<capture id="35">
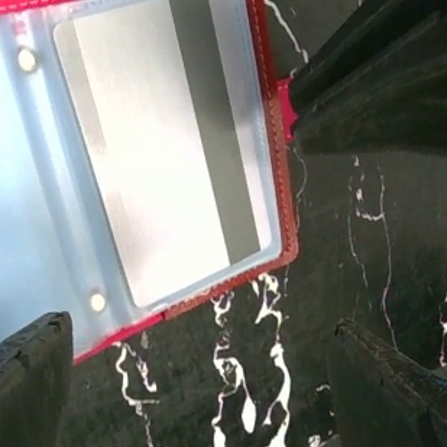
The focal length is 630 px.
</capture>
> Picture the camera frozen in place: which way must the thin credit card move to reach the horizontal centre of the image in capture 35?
Right
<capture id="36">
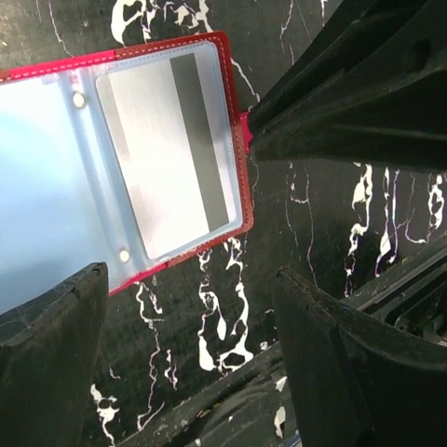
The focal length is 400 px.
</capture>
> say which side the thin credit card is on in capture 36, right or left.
Left
